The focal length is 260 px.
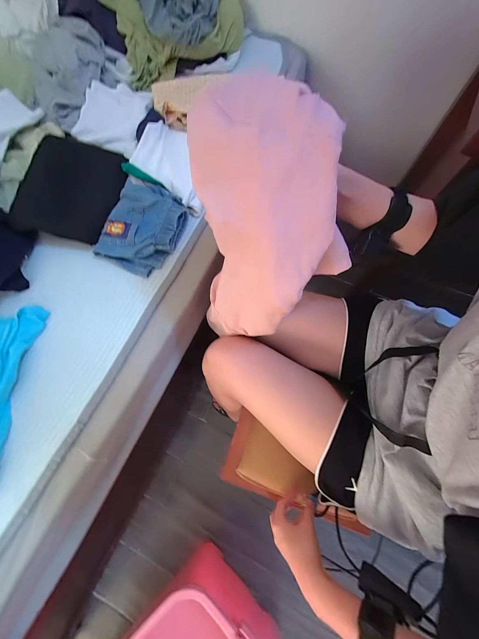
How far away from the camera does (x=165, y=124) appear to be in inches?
23.19

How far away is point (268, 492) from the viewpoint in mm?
504

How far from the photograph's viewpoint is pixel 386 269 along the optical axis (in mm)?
443

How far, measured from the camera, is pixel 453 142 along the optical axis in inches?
26.77

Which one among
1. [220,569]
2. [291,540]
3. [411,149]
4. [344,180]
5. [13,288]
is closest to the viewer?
[344,180]

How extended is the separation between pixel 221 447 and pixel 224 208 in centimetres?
88.0

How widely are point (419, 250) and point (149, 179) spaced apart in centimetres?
52.3

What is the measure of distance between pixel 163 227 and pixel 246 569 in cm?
103.1

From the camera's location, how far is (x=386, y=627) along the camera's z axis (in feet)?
0.94

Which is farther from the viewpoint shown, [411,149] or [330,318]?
[411,149]

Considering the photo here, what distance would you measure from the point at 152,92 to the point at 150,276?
465 mm

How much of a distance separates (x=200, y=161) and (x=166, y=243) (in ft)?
0.85

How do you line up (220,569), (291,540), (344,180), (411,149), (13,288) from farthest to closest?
1. (411,149)
2. (220,569)
3. (13,288)
4. (291,540)
5. (344,180)

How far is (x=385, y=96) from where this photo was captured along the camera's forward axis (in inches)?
29.52

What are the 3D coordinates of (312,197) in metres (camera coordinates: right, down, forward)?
(0.071, -0.118, 0.247)

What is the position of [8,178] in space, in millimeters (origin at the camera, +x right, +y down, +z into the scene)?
(-505, -308, 559)

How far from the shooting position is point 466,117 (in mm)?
645

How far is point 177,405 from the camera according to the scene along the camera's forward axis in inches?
36.95

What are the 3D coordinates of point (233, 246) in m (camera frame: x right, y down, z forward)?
(-0.007, -0.086, 0.299)

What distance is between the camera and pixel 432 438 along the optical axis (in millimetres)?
301

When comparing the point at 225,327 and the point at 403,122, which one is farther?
the point at 403,122

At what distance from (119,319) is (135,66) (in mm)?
662

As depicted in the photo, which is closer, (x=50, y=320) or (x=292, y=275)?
(x=292, y=275)
